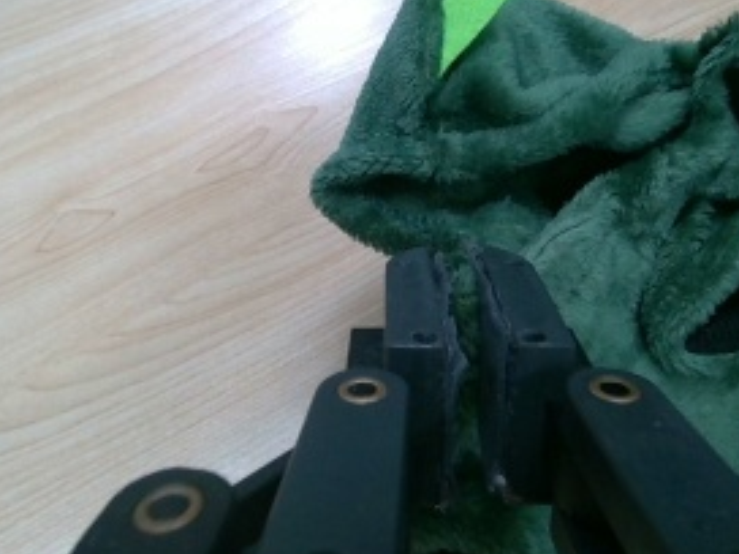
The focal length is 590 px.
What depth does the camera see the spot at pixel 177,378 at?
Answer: 20.8 cm.
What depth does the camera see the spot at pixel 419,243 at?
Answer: 12.5 cm.
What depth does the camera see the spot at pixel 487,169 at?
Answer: 12.2 cm.
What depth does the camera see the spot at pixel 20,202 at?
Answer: 24.5 cm.
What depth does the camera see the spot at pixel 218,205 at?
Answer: 24.5 cm.
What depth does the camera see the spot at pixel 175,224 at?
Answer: 24.0 cm.
